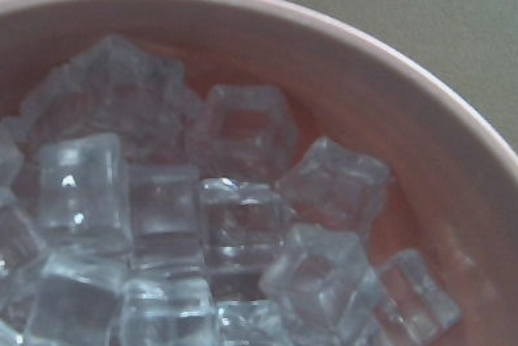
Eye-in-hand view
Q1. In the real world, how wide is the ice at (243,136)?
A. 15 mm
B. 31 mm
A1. B.

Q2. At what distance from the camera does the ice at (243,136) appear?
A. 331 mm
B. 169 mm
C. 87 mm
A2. B.

